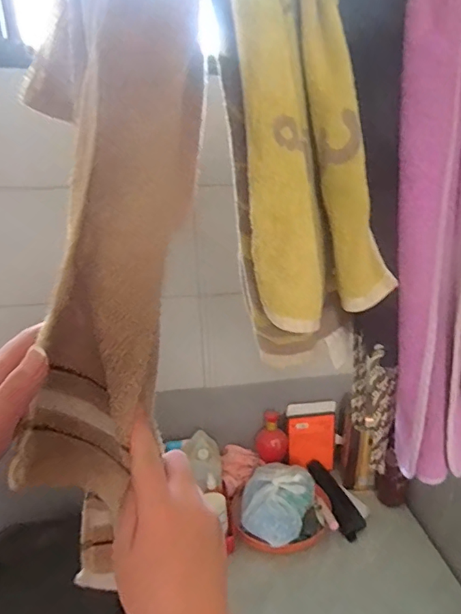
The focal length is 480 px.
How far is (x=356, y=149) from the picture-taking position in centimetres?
39.0

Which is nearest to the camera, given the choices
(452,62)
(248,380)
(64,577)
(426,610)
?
(452,62)

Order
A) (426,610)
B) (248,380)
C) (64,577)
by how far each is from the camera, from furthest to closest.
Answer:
(248,380) → (64,577) → (426,610)

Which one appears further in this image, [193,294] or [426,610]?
[193,294]

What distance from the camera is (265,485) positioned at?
1.34m

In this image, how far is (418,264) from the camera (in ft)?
1.37

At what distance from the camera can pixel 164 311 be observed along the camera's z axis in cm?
142.3

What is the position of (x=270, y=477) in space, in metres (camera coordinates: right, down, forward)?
(0.120, 0.494, 1.357)

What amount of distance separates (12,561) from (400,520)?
43.08 inches

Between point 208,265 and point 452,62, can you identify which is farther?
point 208,265

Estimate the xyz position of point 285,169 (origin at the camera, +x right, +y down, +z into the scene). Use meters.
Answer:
(0.044, -0.106, 0.381)

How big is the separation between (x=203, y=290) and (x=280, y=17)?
1058 millimetres

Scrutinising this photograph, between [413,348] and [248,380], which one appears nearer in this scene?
[413,348]

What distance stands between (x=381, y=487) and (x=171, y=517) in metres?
1.27

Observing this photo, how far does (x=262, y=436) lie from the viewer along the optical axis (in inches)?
60.90

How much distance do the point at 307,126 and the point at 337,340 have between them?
9.20 inches

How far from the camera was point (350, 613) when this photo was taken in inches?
43.58

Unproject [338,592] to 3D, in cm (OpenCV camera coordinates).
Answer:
(27.5, 72.9, 115.7)

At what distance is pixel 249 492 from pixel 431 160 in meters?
1.16

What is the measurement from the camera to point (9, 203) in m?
1.38

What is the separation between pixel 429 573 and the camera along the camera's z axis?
1191 millimetres

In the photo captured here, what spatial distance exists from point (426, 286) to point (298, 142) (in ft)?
0.54

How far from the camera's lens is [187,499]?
0.33 metres
